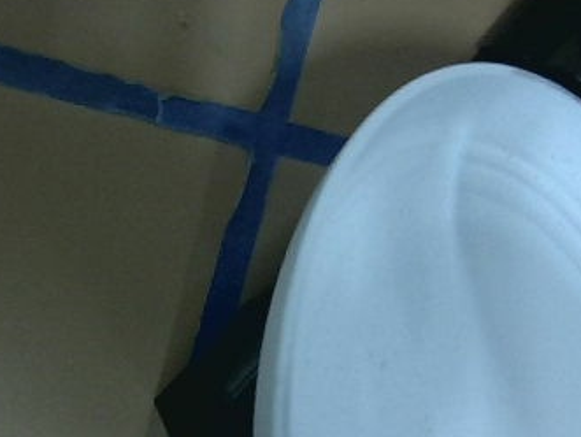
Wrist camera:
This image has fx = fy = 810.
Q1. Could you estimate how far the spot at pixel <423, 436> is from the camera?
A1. 198 millimetres

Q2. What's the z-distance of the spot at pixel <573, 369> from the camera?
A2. 239 millimetres

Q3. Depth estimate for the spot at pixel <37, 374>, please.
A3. 217 millimetres

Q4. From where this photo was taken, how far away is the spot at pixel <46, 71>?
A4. 202 millimetres

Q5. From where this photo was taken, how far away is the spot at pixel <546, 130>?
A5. 216 millimetres

